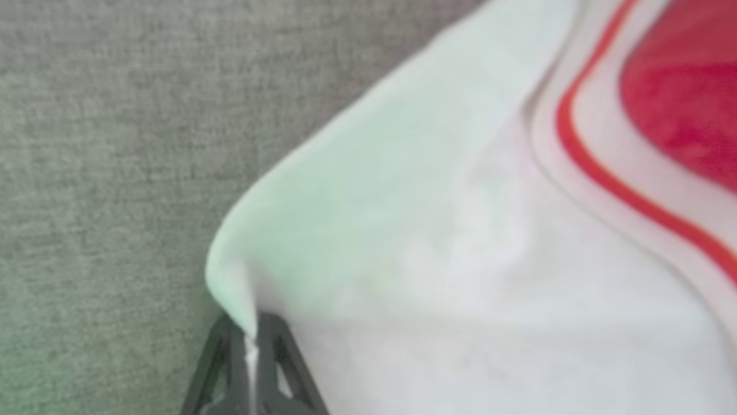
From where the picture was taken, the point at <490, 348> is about 4 inches away.
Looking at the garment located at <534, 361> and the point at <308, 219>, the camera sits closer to the point at <308, 219>.
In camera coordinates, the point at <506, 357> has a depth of 4 inches.
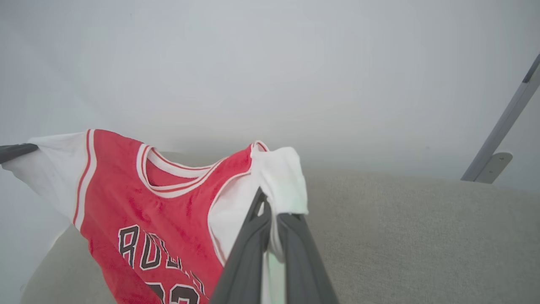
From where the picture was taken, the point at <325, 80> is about 18 inches away.
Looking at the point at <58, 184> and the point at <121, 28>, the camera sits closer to the point at <58, 184>.
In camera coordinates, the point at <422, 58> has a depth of 15 inches.
